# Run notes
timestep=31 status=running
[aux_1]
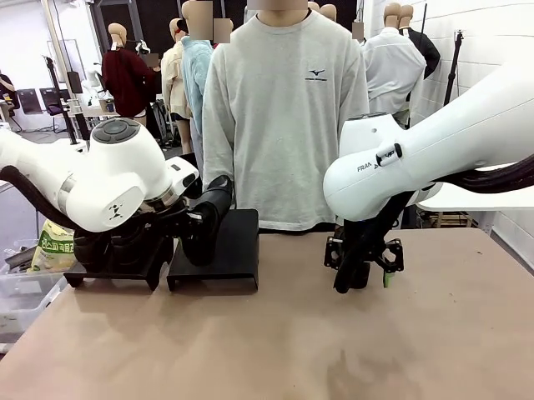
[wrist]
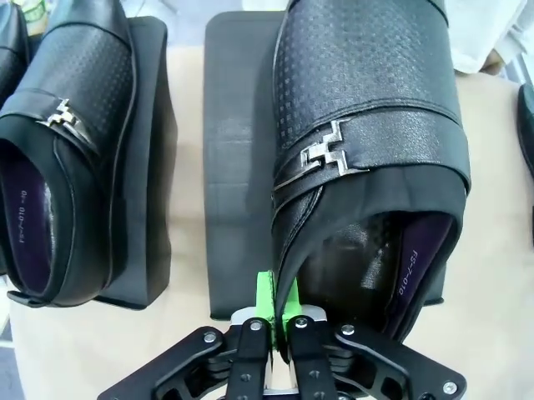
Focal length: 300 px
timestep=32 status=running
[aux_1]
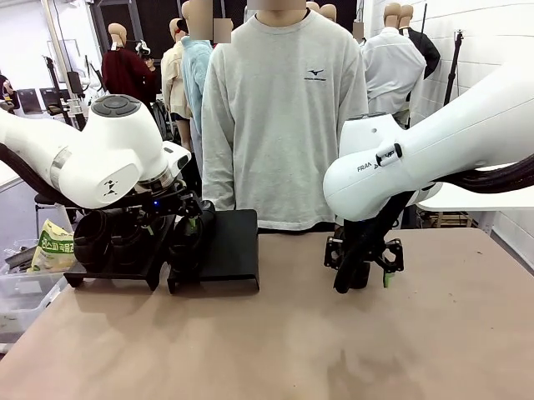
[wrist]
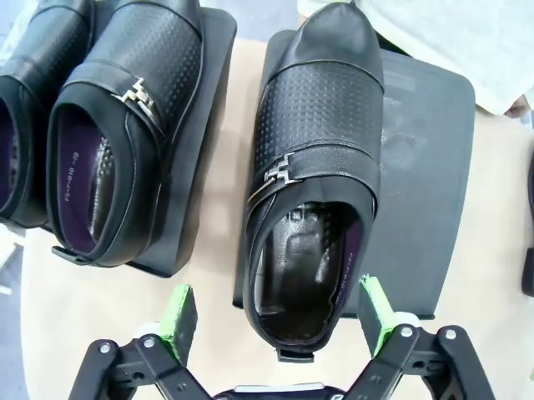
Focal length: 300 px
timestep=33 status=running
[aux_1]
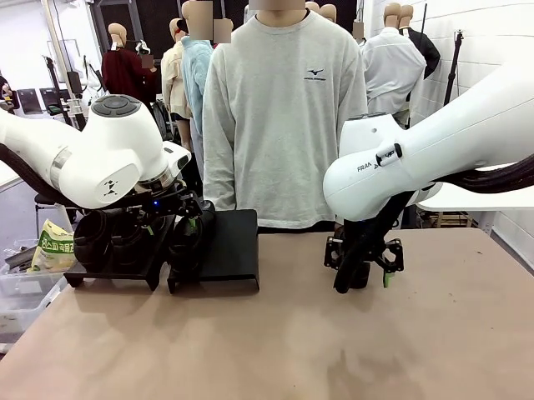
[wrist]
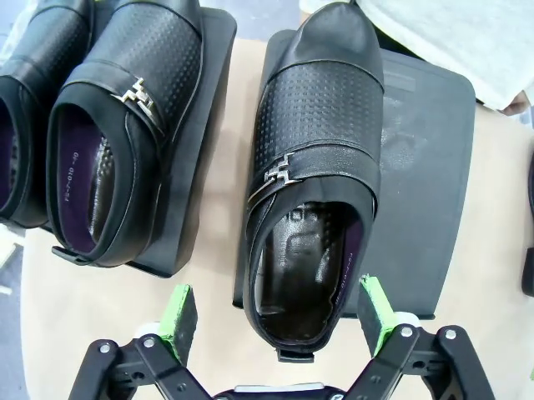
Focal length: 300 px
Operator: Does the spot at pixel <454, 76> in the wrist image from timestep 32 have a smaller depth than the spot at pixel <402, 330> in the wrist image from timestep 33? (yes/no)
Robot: no
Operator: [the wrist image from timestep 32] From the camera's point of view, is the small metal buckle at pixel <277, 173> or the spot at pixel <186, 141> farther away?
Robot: the spot at pixel <186, 141>
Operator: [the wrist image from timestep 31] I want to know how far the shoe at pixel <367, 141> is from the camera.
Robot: 10.1 cm
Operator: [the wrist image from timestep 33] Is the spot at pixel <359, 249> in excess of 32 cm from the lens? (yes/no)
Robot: no
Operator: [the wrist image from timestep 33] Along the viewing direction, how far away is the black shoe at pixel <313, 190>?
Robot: 16.9 cm
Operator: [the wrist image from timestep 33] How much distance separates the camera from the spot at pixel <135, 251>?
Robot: 21.5 cm
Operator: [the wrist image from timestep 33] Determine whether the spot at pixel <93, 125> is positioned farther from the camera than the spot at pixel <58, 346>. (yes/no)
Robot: no
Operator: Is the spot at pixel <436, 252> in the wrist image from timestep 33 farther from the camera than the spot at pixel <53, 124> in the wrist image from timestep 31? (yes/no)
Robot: yes
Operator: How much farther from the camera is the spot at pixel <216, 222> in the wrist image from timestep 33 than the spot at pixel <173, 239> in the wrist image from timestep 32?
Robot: 7.0 cm
